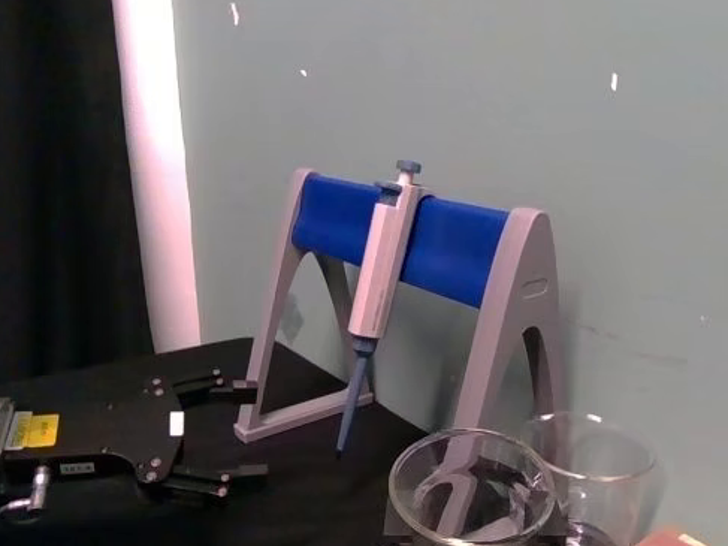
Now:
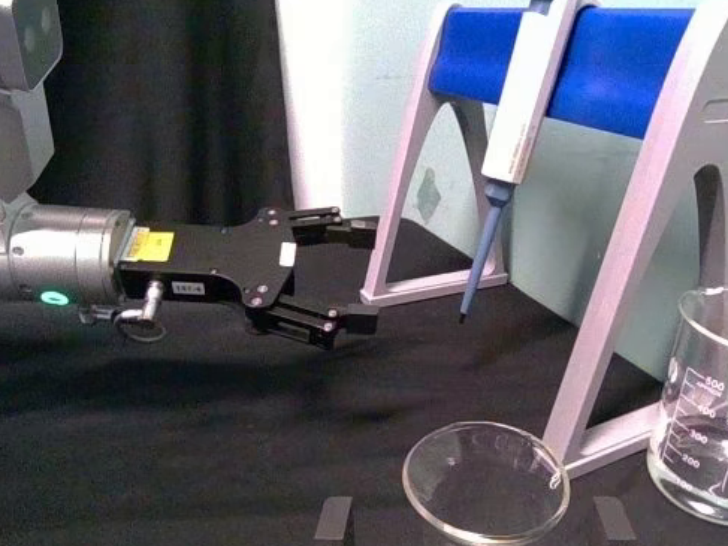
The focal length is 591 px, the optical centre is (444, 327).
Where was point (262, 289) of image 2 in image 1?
[155, 463]
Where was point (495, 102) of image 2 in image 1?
[355, 265]
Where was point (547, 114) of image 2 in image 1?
[401, 279]
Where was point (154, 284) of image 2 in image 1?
[41, 470]
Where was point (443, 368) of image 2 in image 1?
[323, 499]
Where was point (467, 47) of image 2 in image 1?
[325, 212]
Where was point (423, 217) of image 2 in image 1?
[288, 337]
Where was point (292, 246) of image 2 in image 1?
[180, 414]
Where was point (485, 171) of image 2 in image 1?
[352, 329]
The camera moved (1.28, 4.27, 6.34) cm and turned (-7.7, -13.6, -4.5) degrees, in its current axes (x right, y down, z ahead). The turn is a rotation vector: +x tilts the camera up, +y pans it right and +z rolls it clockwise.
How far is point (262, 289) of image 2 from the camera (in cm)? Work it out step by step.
Match in image 1: (155, 463)
Lens distortion: small
With the camera's turn undone = (155, 463) rotated by (7.7, 13.6, 4.5) degrees = (311, 358)
Disparity in y = 358 - 289 = 69 px
Pixels from centre = 358 - 327 = 31 px
Depth = (focal length × move down - pixels from centre × move ahead) / disparity = (591 × 4.27 - 31 × 6.34) / 69 = (2523.57 - 196.54) / 69 = 2327.03 / 69 = 33.7 cm
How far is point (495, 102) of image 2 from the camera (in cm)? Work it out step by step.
Match in image 1: (355, 265)
Lens distortion: small
With the camera's turn undone = (355, 265) rotated by (7.7, 13.6, 4.5) degrees = (504, 182)
Disparity in y = 182 - 102 = 80 px
Pixels from centre = 182 - 327 = -145 px
Depth = (focal length × move down - pixels from centre × move ahead) / disparity = (591 × 4.27 - (-145) × 6.34) / 80 = (2523.57 - (-919.3)) / 80 = 3442.87 / 80 = 43.0 cm
